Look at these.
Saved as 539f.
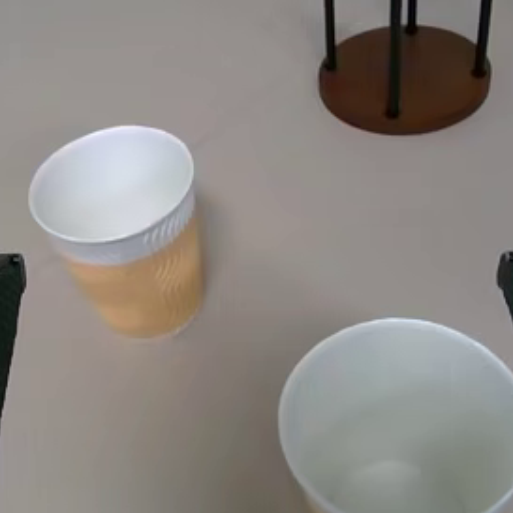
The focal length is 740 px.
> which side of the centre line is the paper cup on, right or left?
left
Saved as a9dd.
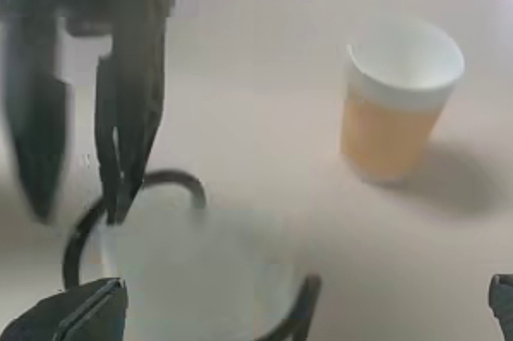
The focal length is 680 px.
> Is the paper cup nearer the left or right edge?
right
